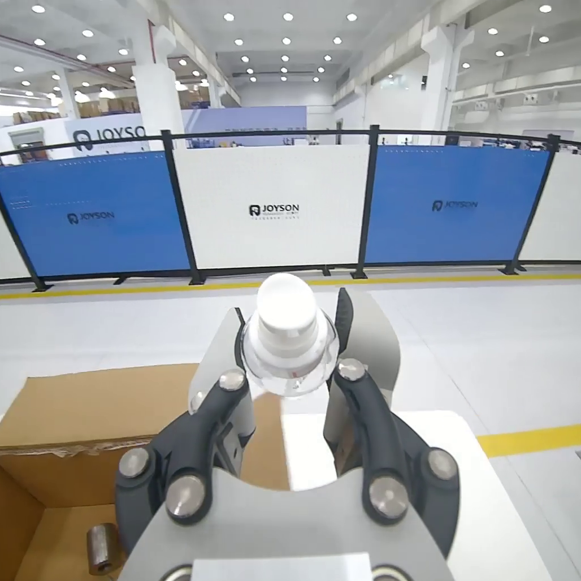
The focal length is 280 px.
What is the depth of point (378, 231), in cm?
238.0
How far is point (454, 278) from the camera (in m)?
2.45
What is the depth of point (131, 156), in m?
1.99
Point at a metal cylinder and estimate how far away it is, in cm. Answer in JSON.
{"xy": [100, 547], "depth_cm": 33.3}
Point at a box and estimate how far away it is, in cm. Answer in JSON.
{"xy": [58, 407], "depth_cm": 36.1}
